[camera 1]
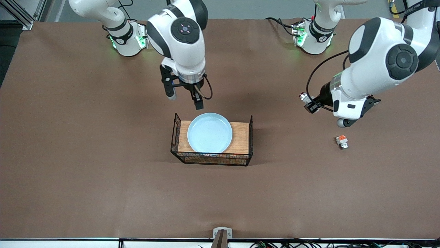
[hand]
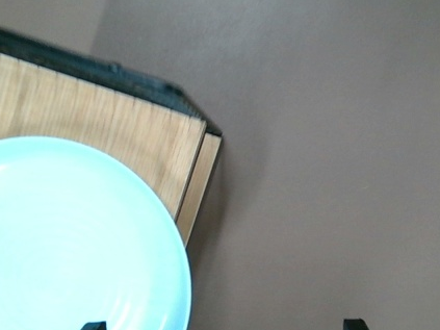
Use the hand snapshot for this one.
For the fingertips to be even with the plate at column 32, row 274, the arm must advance 3.6 in.
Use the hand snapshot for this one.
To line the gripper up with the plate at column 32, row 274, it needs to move 5.0 in to the left.
